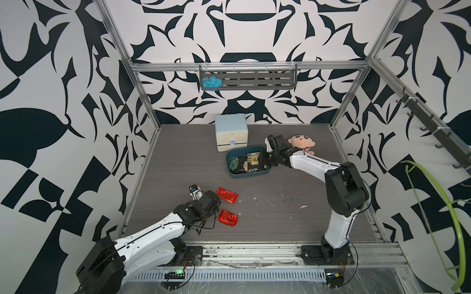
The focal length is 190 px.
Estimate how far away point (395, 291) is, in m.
0.69
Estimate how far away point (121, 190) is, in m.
0.91
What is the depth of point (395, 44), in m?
0.79
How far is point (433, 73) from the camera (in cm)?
63.8
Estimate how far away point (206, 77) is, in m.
0.94
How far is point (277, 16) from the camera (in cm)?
78.3
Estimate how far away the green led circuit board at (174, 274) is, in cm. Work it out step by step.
Actual span ≈ 8.3 cm
Opposite edges: (164, 274), (185, 274)
Span in the image = 185 - 164 = 21 px
Depth = focal length · actual span / span in the image = 190 · 8.3 / 21 = 75.1 cm
